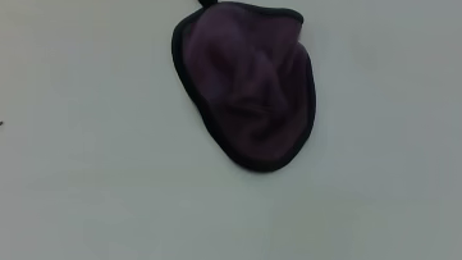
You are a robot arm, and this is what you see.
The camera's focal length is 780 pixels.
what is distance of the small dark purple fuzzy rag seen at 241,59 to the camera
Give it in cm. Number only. 59.5
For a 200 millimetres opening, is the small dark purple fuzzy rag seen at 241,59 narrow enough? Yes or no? Yes.
